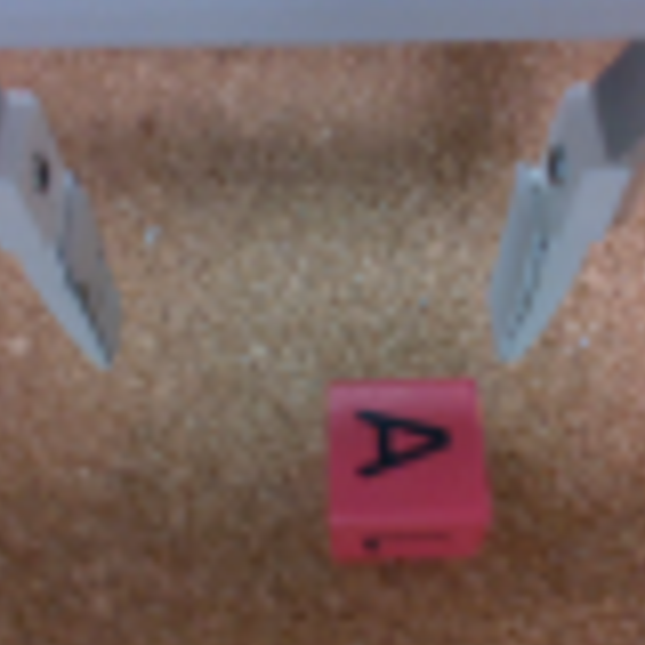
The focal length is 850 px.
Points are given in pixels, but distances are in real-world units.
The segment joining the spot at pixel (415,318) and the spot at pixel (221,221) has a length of 70 millimetres.
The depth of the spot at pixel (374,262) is 261 millimetres.
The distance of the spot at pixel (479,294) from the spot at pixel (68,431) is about 124 millimetres.
